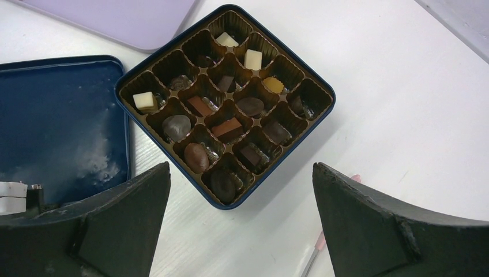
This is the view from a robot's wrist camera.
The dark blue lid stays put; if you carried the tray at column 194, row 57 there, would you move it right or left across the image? left
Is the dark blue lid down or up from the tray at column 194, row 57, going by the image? down
